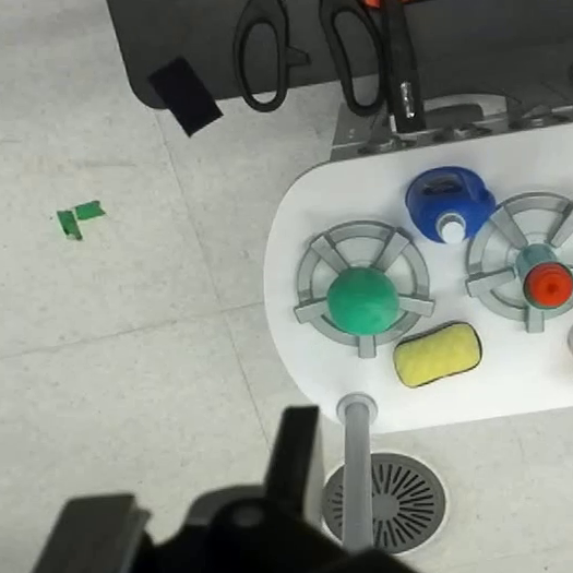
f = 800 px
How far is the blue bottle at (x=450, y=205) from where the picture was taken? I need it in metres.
About 0.746 metres
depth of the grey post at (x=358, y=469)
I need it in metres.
About 0.804 metres
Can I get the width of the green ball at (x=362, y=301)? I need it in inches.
About 2.8 inches
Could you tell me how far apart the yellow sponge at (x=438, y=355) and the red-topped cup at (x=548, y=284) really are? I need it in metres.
About 0.142 metres
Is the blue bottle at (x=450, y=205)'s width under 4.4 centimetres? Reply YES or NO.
NO
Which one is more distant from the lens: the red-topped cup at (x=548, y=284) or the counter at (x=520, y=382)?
The counter
